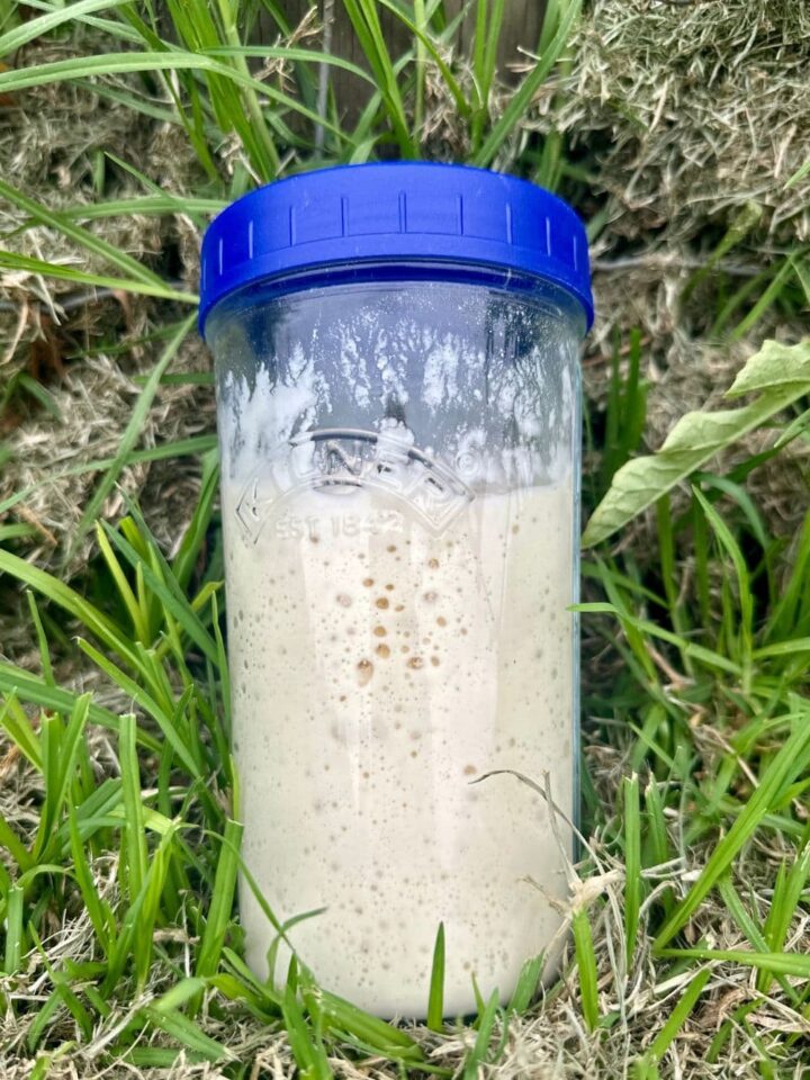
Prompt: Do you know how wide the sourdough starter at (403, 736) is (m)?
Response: 0.079m

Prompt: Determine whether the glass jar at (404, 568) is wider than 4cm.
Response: yes

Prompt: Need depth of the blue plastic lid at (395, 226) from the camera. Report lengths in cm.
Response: 36.1cm

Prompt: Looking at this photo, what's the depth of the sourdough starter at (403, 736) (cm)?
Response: 36.7cm

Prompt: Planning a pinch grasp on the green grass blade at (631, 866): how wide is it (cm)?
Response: 0.4cm

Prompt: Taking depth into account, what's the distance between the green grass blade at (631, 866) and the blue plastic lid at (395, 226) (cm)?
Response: 15.8cm

